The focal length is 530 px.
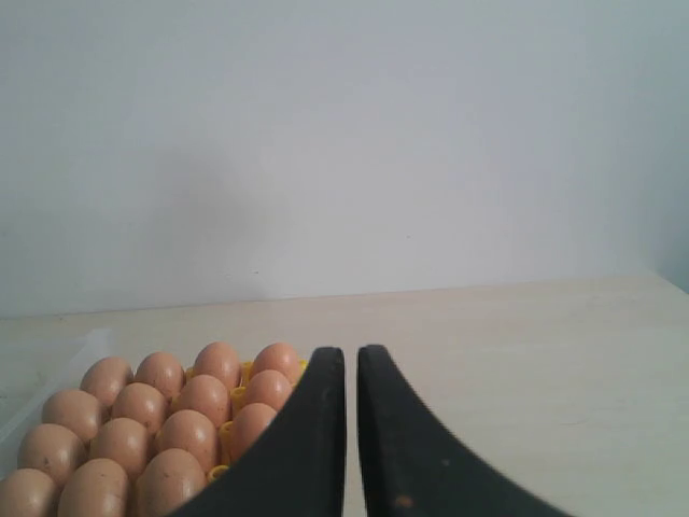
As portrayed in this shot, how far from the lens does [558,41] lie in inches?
23.92

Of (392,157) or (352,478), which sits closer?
(352,478)

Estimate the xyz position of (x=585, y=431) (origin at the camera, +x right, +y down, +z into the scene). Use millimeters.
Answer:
(204, 162, 450)

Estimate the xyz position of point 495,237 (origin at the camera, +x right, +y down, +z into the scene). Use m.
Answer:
(0.202, -0.001, 0.702)

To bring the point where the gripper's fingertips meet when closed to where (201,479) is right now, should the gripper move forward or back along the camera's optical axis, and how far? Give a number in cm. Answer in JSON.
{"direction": "forward", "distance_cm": 21.8}

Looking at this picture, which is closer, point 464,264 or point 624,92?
point 624,92

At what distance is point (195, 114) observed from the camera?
63.4 cm

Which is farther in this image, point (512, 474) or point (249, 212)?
point (249, 212)

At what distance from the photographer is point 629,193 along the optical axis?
67.9 cm

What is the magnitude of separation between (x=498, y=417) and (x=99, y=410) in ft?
1.096

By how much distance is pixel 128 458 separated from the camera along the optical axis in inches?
14.29

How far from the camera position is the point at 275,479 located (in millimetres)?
69

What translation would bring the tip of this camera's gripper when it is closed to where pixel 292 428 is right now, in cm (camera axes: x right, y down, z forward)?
(-0.9, -0.4, -3.7)

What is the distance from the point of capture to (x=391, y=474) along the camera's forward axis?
7.0 cm

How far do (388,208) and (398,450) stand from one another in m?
0.615

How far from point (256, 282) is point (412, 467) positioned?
66.8 cm

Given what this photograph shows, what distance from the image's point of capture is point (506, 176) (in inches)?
26.32

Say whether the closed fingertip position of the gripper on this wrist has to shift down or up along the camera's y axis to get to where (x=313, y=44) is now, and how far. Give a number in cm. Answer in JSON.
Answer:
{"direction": "up", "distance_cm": 25.3}

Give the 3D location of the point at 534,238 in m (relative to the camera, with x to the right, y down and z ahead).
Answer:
(0.254, 0.000, 0.703)

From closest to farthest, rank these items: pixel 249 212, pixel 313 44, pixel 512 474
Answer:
1. pixel 512 474
2. pixel 313 44
3. pixel 249 212

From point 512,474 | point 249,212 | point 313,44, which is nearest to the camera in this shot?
point 512,474

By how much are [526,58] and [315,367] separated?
1.975 ft

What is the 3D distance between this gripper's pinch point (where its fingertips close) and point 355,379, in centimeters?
43.1

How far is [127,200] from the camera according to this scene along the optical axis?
67.6 cm

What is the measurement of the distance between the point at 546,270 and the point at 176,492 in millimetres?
563

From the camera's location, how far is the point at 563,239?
0.705m

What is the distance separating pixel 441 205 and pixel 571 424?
0.310m
